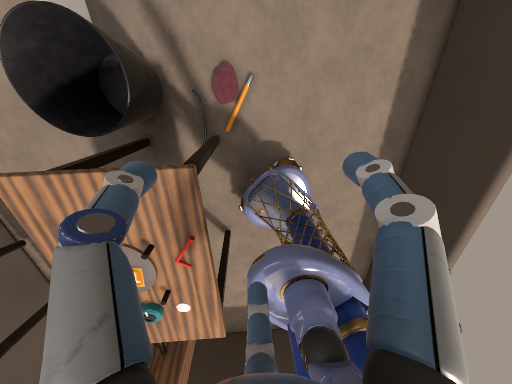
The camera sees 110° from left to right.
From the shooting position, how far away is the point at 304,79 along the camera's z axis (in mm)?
1111

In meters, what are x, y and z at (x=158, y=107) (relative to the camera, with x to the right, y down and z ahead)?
(-0.598, -0.518, 1.106)

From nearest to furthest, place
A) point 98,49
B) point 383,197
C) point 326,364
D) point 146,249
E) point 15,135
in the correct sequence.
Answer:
1. point 383,197
2. point 326,364
3. point 146,249
4. point 98,49
5. point 15,135

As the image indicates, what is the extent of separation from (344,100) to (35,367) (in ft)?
10.839

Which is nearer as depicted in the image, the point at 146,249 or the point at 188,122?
the point at 146,249

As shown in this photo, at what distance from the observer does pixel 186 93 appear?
3.643 ft

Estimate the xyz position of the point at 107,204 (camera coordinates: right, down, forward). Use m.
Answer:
(-0.059, 0.005, 0.072)

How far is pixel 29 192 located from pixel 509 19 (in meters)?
1.953

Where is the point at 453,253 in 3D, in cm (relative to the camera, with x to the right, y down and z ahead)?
(118.0, 36.7, 107.8)

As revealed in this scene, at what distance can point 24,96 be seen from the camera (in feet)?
2.366

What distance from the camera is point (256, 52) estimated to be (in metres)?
1.040

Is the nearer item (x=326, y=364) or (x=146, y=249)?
(x=326, y=364)

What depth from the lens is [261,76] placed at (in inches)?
43.01

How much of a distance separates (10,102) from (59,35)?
28.70 inches

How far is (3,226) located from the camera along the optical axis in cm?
141.8

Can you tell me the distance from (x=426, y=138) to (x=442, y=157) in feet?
0.560

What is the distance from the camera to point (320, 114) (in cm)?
120.5

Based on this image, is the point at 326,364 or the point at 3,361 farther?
the point at 3,361

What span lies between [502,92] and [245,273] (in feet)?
6.708

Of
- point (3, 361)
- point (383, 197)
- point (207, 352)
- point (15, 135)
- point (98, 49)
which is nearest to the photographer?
point (383, 197)

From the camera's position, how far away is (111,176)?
0.087 meters

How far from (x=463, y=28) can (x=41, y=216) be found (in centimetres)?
205.2

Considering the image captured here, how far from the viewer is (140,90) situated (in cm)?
81.7
